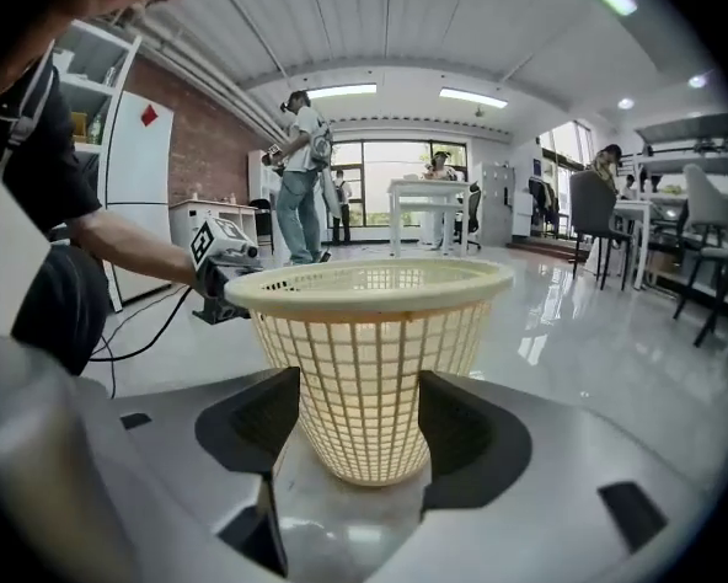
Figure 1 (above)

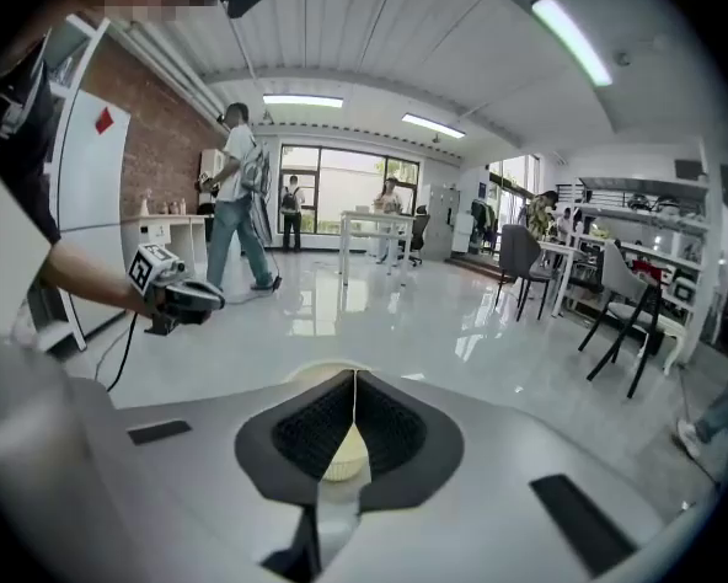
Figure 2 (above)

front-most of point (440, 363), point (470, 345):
point (440, 363)
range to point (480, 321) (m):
1.40
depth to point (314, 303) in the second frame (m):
1.53
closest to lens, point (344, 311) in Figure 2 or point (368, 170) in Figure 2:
point (344, 311) in Figure 2
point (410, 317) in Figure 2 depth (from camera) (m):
1.40
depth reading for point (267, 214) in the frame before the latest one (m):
2.84
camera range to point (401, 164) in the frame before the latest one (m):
3.86
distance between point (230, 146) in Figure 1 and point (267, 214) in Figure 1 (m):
1.30
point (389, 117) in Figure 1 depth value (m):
3.11
